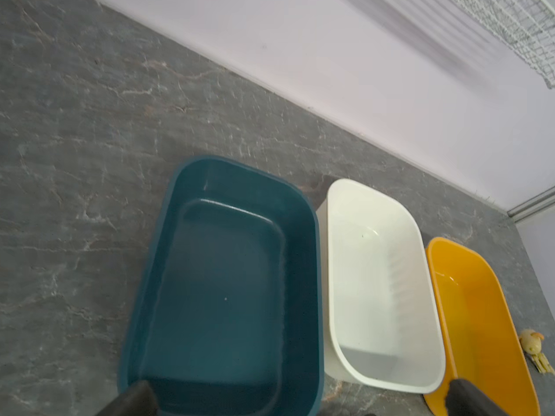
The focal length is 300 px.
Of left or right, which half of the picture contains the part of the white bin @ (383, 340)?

Right

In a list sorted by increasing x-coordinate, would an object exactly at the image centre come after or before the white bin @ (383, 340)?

Before

